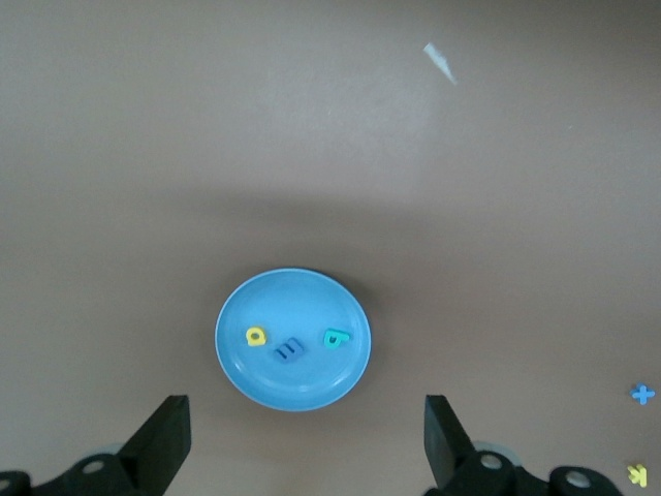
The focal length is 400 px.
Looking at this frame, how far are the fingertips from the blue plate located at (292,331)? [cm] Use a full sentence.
The straight-line distance between the gripper tips and the blue plate is 36.9cm.

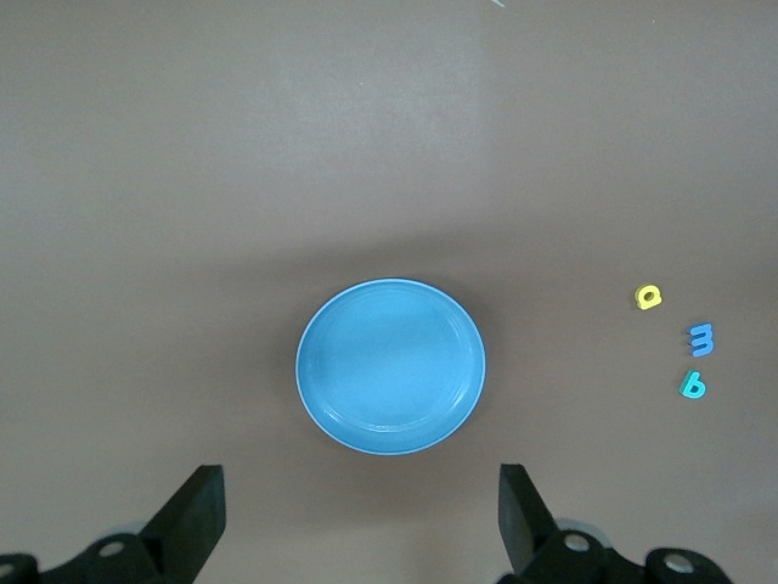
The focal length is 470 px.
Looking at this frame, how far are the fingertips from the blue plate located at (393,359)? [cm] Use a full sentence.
The straight-line distance between the gripper tips and the blue plate is 34.8cm.

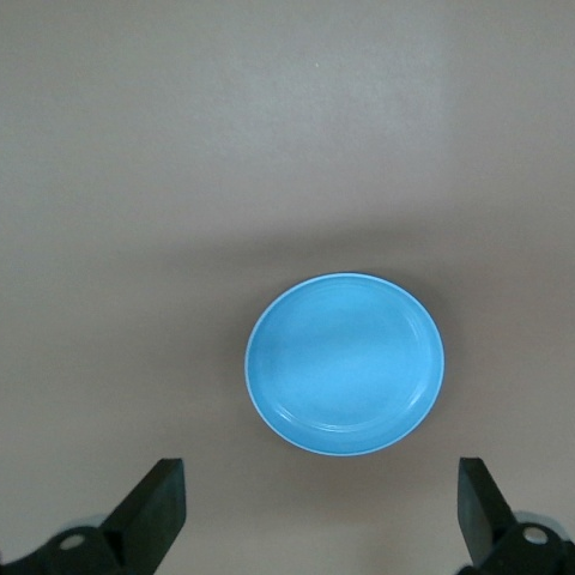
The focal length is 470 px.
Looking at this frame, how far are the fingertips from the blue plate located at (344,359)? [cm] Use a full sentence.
The straight-line distance between the gripper tips and the blue plate is 31.9cm.

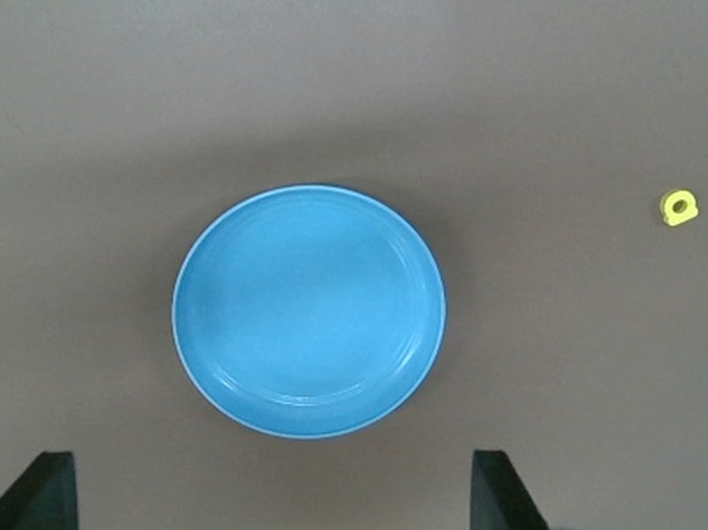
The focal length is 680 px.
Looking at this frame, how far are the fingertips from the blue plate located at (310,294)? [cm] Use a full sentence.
The straight-line distance between the gripper tips and the blue plate is 34.6cm.

